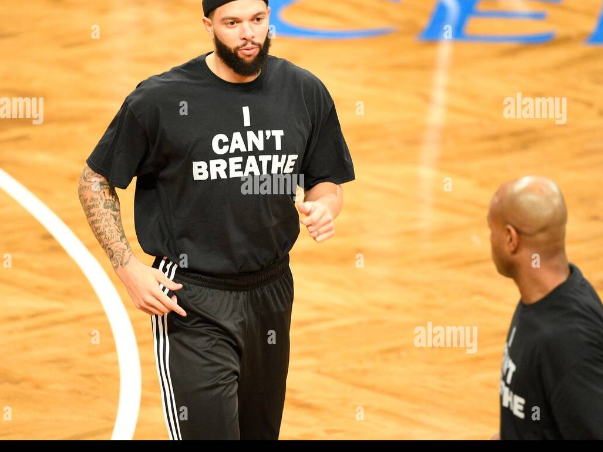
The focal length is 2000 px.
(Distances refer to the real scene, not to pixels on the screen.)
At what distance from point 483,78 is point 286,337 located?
7880 millimetres

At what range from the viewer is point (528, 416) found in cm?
549

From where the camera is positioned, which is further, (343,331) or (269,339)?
(343,331)

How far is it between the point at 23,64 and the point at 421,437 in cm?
700

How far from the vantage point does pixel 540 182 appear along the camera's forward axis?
5.57 m

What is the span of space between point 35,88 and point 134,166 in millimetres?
8162

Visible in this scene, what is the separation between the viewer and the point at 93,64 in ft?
51.9

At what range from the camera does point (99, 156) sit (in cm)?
727

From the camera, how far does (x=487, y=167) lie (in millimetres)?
13619

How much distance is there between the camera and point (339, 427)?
9894 millimetres

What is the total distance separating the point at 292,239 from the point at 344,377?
302 cm

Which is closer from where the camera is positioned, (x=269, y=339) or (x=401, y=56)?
(x=269, y=339)

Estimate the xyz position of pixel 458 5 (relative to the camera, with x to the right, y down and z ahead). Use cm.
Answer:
(136, -190, 1727)

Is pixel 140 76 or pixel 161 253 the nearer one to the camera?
pixel 161 253

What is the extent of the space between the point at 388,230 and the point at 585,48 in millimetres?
3961

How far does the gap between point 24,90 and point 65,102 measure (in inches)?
15.9

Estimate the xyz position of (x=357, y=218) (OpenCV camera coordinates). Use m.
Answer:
(0.36, -0.05, 12.96)

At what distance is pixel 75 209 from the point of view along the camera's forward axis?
13.0 metres

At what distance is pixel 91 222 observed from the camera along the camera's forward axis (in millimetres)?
7384

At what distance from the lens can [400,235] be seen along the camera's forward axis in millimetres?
12644

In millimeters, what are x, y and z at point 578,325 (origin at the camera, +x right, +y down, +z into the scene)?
(729, 262, 5290)
